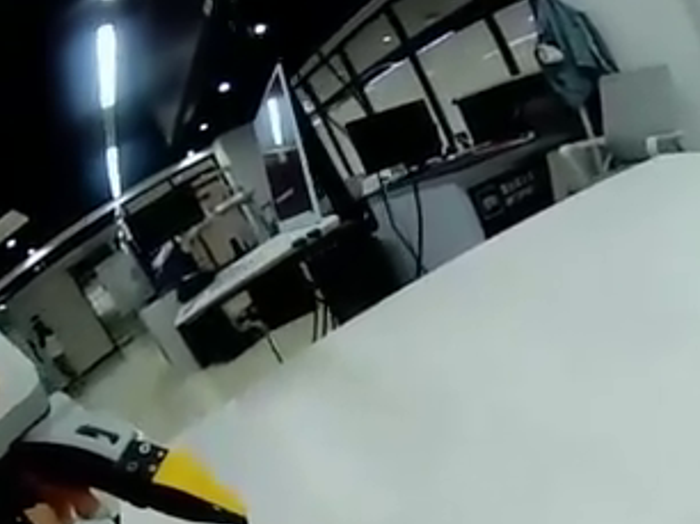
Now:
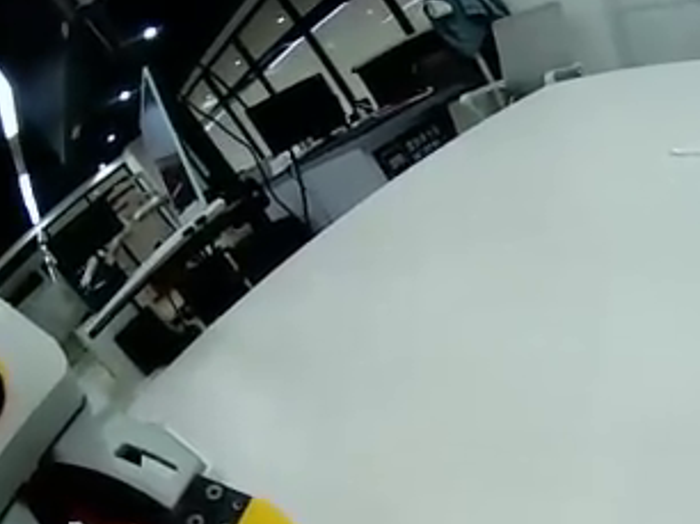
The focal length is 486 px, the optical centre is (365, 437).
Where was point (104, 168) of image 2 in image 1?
[192, 155]
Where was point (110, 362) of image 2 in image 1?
[168, 348]
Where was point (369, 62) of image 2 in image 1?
[471, 96]
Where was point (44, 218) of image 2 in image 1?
[124, 194]
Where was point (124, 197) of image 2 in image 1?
[207, 188]
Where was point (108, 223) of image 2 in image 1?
[190, 210]
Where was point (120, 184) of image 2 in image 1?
[205, 174]
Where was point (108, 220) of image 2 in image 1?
[190, 208]
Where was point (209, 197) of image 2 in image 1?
[324, 210]
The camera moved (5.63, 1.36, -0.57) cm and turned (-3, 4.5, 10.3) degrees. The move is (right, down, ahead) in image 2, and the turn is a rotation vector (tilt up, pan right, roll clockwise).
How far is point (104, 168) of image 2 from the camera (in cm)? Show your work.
Same point in image 1: (192, 155)
Lens distortion: too large to triangulate
Depth: about 426.3 cm
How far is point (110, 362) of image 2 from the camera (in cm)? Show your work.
Same point in image 1: (168, 348)
Lens distortion: too large to triangulate
Depth: about 348.7 cm
